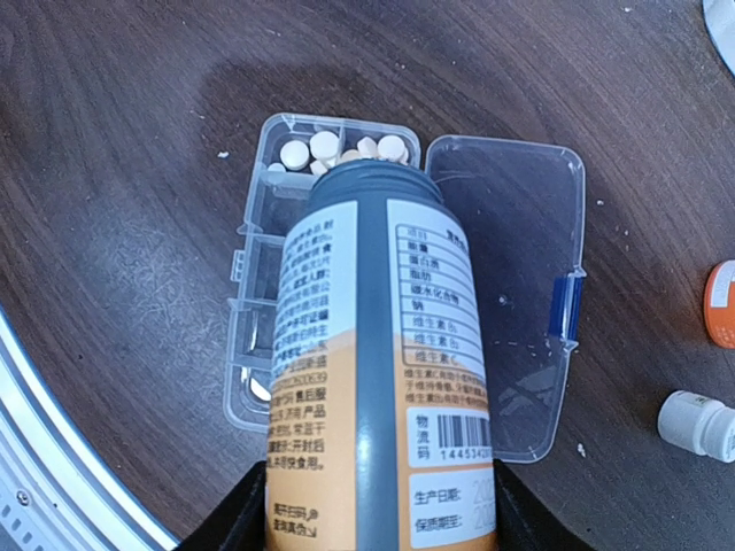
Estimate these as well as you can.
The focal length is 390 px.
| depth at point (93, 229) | 15.6 cm. |
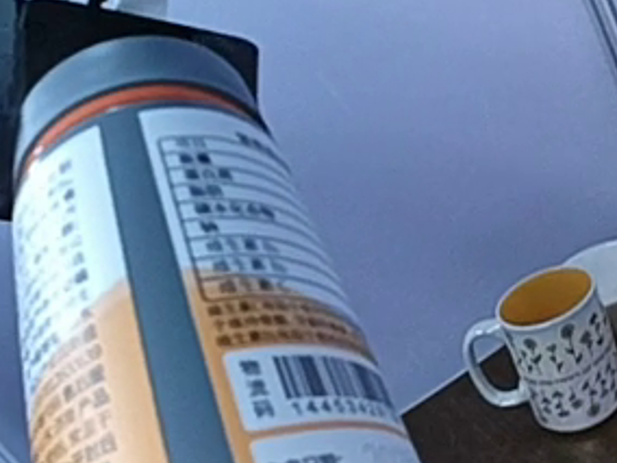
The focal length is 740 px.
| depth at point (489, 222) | 81.8 cm. |
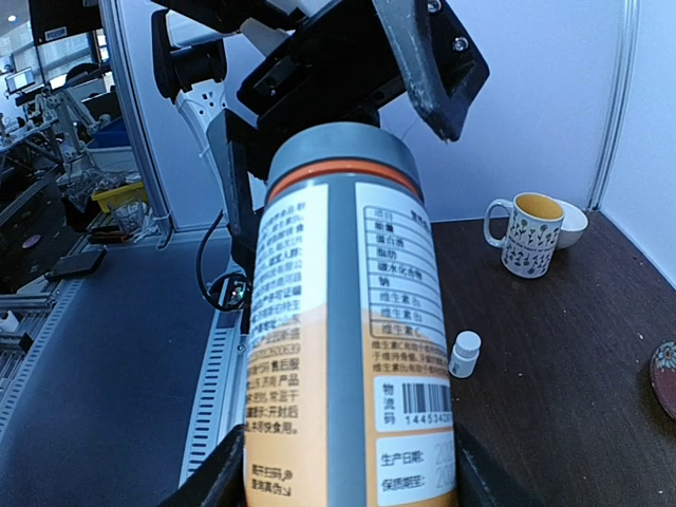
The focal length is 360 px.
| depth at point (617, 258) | 56.5 cm. |
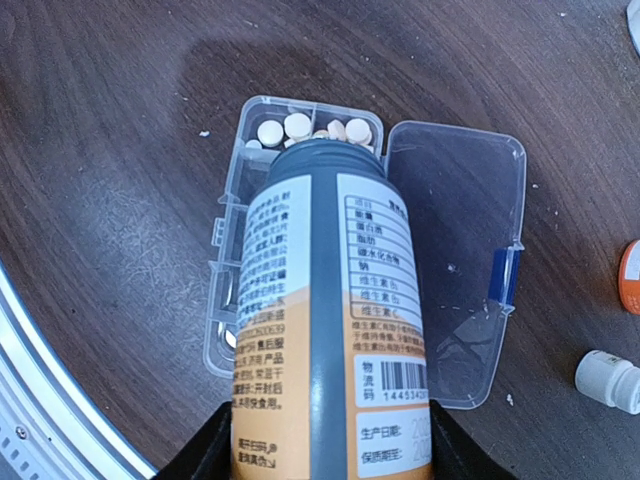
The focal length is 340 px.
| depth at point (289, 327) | 7.0 cm. |
